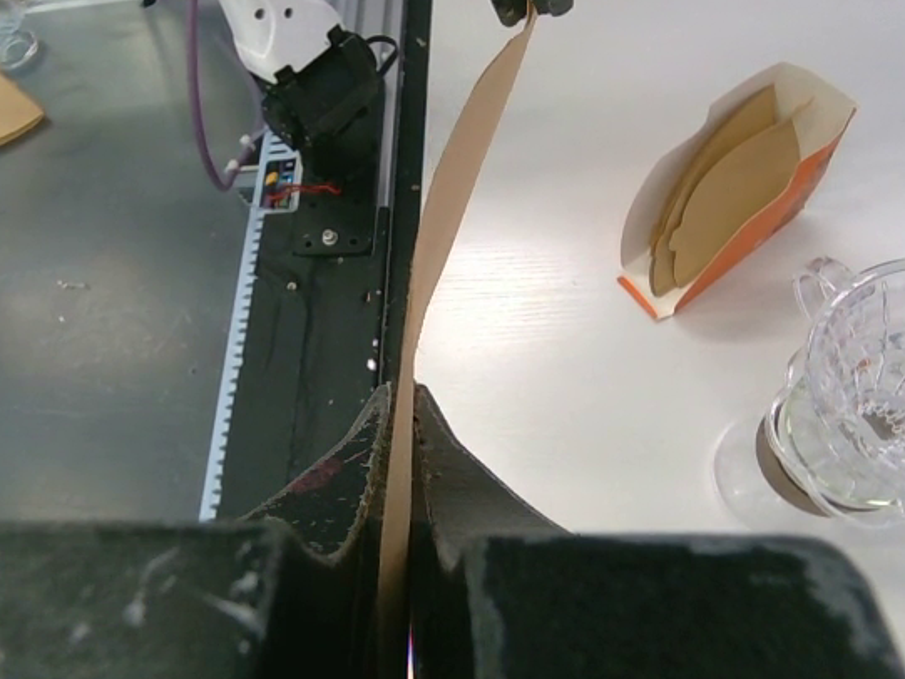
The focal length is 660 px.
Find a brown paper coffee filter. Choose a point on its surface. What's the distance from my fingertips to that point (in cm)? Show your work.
Where the fingertips would meet: at (403, 400), depth ≈ 14.9 cm
Brown paper coffee filter: at (745, 181), depth ≈ 43.7 cm
Ahead = object depth - fingertip depth = 43.7 - 14.9 = 28.8 cm
Right of the fingertips ≈ 22.2 cm
Down from the fingertips ≈ -10.8 cm
Total distance = sqrt(ahead^2 + right^2 + down^2) = sqrt(28.8^2 + 22.2^2 + (-10.8)^2) = 37.9 cm
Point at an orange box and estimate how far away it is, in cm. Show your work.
Location: (812, 106)
Edges: (629, 292), (826, 83)
Span in pixels = sqrt((826 - 629)^2 + (292 - 83)^2) = 287 px
True span ≈ 18.6 cm
Depth = focal length * true span / span in pixels = 660 * 18.6 / 287 = 42.8 cm
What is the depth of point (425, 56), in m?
0.642
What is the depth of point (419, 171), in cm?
58.9
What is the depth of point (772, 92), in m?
0.429
